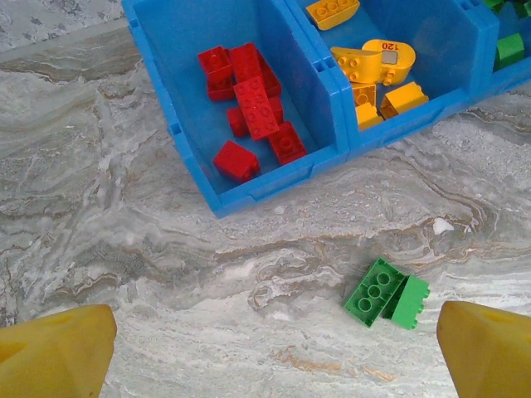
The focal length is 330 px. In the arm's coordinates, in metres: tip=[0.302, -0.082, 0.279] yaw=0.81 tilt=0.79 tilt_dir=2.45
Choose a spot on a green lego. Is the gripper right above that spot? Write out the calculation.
Green lego: pixel (373, 293)
Where the gripper would land: (293, 317)
Gap right in the picture ≈ 0.081 m
Gap up in the picture ≈ 0.022 m
Picture right, in the arm's axes = (cos(yaw), sin(yaw)) = (cos(0.81), sin(0.81)) = (0.689, 0.724)
Picture up, in the arm's axes = (-sin(yaw), cos(yaw)) = (-0.724, 0.689)
Move = gap right · picture right + gap up · picture up = 0.081 · (0.689, 0.724) + 0.022 · (-0.724, 0.689) = (0.040, 0.074) m
New position = tip + move = (0.302, -0.082) + (0.040, 0.074) = (0.342, -0.008) m
Length of the move = √(0.040² + 0.074²) = 0.084 m
Lined up (within 0.02 m)? 0.084 ≥ 0.02, so no
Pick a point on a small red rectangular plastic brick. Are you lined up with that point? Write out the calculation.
Small red rectangular plastic brick: pixel (235, 162)
Where the gripper would land: (293, 317)
Gap right in the picture ≈ -0.060 m
Gap up in the picture ≈ 0.161 m
Picture right, in the arm's axes = (cos(yaw), sin(yaw)) = (cos(0.81), sin(0.81)) = (0.689, 0.724)
Picture up, in the arm's axes = (-sin(yaw), cos(yaw)) = (-0.724, 0.689)
Move = gap right · picture right + gap up · picture up = -0.060 · (0.689, 0.724) + 0.161 · (-0.724, 0.689) = (-0.158, 0.067) m
New position = tip + move = (0.302, -0.082) + (-0.158, 0.067) = (0.144, -0.015) m
Length of the move = √((-0.158)² + 0.067²) = 0.172 m
Lined up (within 0.02 m)? 0.172 ≥ 0.02, so no
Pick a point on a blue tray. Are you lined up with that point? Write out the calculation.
Blue tray: pixel (452, 35)
Where the gripper would land: (293, 317)
Gap right in the picture ≈ 0.169 m
Gap up in the picture ≈ 0.267 m
Picture right, in the arm's axes = (cos(yaw), sin(yaw)) = (cos(0.81), sin(0.81)) = (0.689, 0.724)
Picture up, in the arm's axes = (-sin(yaw), cos(yaw)) = (-0.724, 0.689)
Move = gap right · picture right + gap up · picture up = 0.169 · (0.689, 0.724) + 0.267 · (-0.724, 0.689) = (-0.077, 0.306) m
New position = tip + move = (0.302, -0.082) + (-0.077, 0.306) = (0.225, 0.224) m
Length of the move = √((-0.077)² + 0.306²) = 0.316 m
Lined up (within 0.02 m)? 0.316 ≥ 0.02, so no
